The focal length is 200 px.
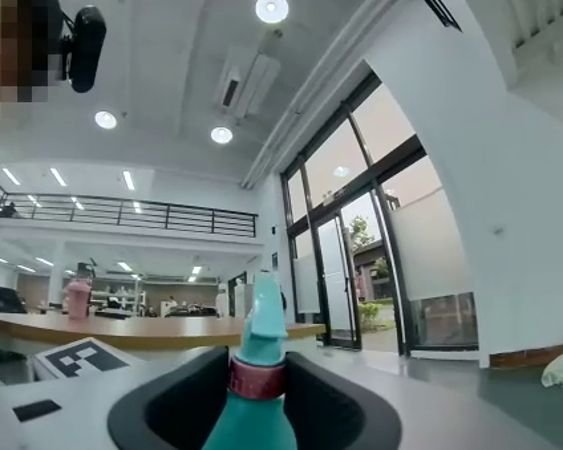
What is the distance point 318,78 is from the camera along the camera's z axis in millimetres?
3289

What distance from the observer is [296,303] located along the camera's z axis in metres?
4.378

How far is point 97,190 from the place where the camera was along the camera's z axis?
3.999 m

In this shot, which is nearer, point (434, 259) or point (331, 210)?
point (434, 259)

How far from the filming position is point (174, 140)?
4.464 meters

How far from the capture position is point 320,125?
4.072 meters

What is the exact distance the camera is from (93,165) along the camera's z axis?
371.5 cm

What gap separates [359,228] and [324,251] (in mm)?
879

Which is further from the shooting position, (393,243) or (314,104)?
(314,104)

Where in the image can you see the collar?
[255,378]

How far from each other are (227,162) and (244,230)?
1.960 metres

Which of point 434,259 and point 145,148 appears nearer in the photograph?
point 434,259

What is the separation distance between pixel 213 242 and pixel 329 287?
285.1cm

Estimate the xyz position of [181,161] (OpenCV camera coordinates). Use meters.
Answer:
(-2.563, -1.721, 4.798)

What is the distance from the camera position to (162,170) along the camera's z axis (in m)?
4.553

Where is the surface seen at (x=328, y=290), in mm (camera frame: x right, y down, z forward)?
(907, 1211, 3629)

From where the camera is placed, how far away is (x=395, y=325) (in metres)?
2.453

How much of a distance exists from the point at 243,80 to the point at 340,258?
3798 millimetres
